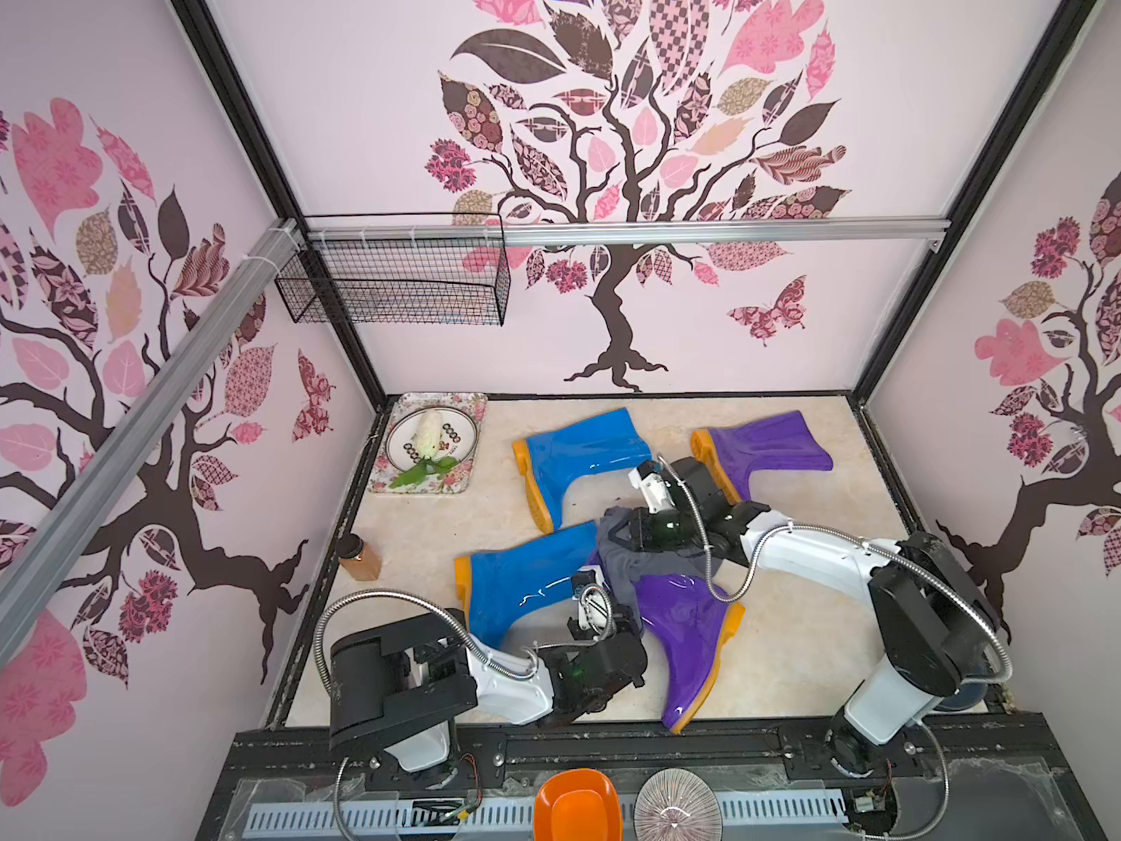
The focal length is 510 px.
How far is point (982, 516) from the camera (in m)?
0.848
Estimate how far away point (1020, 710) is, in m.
0.827
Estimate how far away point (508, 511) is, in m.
1.028
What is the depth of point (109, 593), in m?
0.584
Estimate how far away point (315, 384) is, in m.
1.000
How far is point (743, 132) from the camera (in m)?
0.831
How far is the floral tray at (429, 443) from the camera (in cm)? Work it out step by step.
Edge pixels: (380, 443), (478, 443)
Real size ≈ 21.5 cm
Size in pixels = 478 − 380 = 98 px
Distance from the camera = focal length × real size / size in pixels = 510 × 21.5 / 98 = 111.9 cm
